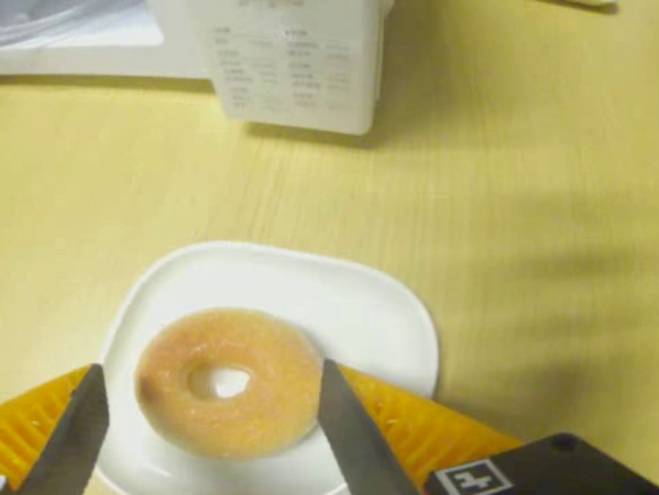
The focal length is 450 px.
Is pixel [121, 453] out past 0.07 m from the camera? yes
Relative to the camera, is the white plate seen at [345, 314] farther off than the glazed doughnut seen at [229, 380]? yes
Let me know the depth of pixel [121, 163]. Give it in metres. 0.244 m
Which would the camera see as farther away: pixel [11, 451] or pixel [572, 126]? pixel [572, 126]
